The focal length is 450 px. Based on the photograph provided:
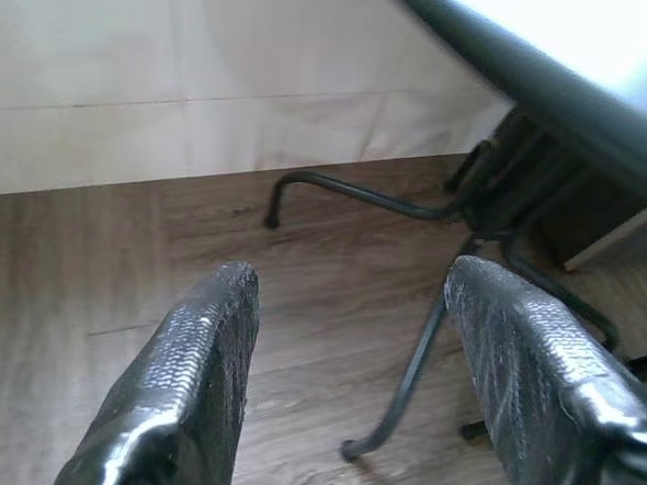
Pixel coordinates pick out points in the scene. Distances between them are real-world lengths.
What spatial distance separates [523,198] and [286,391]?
18.80 inches

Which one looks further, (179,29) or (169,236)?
(169,236)

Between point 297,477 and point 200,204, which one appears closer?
point 297,477

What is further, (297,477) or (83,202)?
(83,202)

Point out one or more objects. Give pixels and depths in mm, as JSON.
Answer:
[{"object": "dark legs", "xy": [411, 372], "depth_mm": 595}]

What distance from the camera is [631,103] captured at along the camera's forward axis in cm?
13.1

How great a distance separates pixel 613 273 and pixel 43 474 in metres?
1.182

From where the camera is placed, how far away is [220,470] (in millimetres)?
69

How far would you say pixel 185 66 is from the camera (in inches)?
26.86

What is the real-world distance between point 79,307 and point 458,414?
689 mm

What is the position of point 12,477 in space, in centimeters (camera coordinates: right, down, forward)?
(-42.8, 32.3, 60.3)

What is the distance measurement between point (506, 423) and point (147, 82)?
0.742 metres

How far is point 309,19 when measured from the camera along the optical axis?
0.669 meters

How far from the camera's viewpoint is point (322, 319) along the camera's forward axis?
0.832 metres

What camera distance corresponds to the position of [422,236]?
0.969 metres

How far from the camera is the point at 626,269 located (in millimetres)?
1062

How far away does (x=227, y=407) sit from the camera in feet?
0.234

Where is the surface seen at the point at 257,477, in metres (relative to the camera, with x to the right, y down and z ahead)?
(-0.100, 0.355, 0.666)
